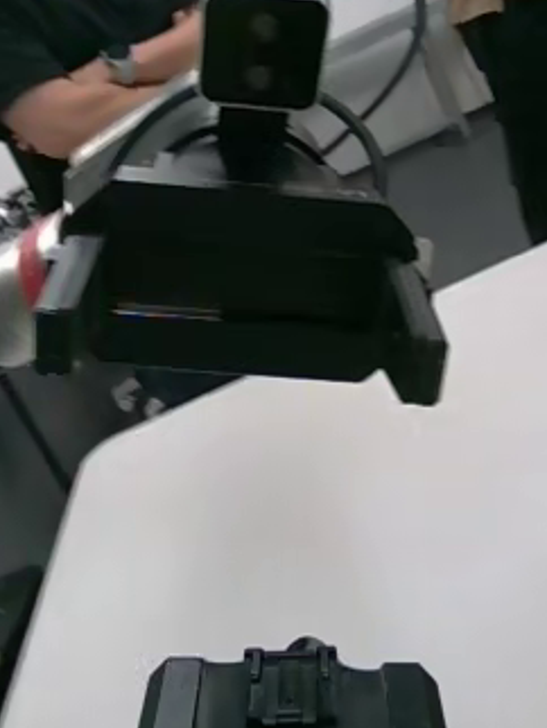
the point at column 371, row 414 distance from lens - 95.8 cm
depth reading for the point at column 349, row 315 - 30.8 cm
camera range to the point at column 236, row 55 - 28.5 cm
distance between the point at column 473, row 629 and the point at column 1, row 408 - 385.8 cm
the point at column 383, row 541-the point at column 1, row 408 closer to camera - The point at column 383, row 541
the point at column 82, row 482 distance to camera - 115.3 cm
